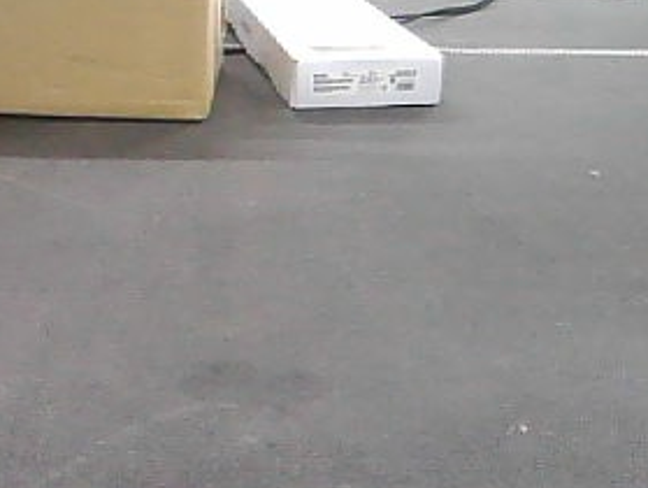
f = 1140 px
Prompt: Is the spot at <386, 138> or the spot at <12, 261> the nearer one?
Response: The spot at <12, 261>.

Prompt: Compare the depth of the spot at <579, 66> and the spot at <70, 356>; which is closer to the camera?
Response: The spot at <70, 356>.

Prompt: depth from camera for the spot at <337, 368>
Response: Approximately 52.2 centimetres.

